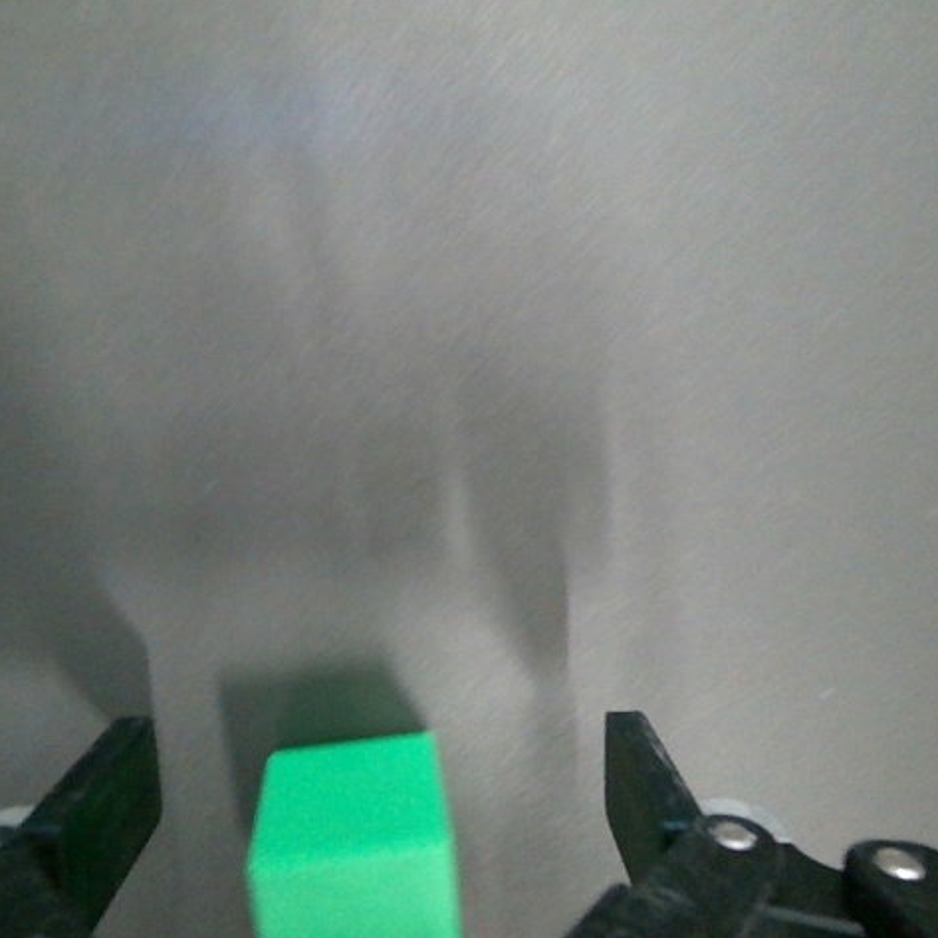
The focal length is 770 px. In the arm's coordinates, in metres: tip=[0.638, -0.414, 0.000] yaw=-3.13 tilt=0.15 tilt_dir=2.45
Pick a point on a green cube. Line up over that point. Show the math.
Green cube: at (353, 857)
Where the gripper would land: (384, 765)
Offset right in the picture ≈ -0.007 m
Offset up in the picture ≈ 0.001 m
Picture right, in the arm's axes = (cos(yaw), sin(yaw)) = (cos(-3.13), sin(-3.13)) = (-1.000, -0.012)
Picture up, in the arm's axes = (-sin(yaw), cos(yaw)) = (0.012, -1.000)
Move = offset right × picture right + offset up × picture up = -0.007 × (-1.000, -0.012) + 0.001 × (0.012, -1.000) = (0.007, -0.001) m
New position = tip + move = (0.638, -0.414) + (0.007, -0.001) = (0.645, -0.415) m
Length of the move = √(0.007² + (-0.001)²) = 0.007 m
Lined up before the move (within 0.02 m)? 0.007 < 0.02, so yes
